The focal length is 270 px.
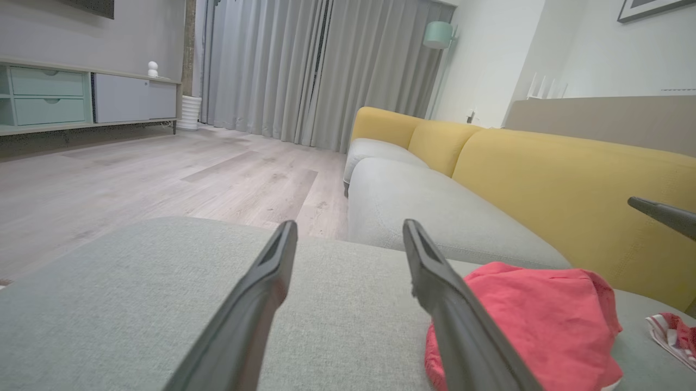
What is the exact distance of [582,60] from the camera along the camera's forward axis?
4.992 ft

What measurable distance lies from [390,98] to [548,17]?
2.069m

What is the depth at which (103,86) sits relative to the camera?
1.651 meters

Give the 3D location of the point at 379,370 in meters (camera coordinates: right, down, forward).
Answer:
(0.027, 0.138, 0.220)

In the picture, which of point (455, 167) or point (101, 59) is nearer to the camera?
point (455, 167)

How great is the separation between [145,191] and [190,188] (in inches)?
8.14

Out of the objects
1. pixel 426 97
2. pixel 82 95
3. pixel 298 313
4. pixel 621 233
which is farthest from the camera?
pixel 426 97

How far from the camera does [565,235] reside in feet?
2.548

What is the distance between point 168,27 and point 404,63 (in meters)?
2.668

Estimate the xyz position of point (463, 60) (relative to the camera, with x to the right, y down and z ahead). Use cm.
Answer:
(116.9, -149.3, 263.6)

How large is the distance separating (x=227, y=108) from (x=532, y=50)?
3.355 m

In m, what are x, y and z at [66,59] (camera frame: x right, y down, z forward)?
(-1.921, -1.014, 1.684)

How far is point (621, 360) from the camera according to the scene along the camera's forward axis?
28.3cm

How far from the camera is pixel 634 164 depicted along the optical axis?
25.54 inches

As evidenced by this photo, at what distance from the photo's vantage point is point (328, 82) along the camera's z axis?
3.437m

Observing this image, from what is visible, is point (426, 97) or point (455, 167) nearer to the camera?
point (455, 167)

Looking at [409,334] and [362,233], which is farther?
[362,233]

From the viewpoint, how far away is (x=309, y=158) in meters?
2.875

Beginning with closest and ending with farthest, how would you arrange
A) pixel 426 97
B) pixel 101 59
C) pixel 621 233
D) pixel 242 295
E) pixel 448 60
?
pixel 242 295 → pixel 621 233 → pixel 101 59 → pixel 448 60 → pixel 426 97

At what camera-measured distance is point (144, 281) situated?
268mm

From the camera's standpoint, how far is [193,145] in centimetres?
234.0

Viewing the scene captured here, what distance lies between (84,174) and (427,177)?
172.3 cm

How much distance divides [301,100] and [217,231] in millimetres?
3437
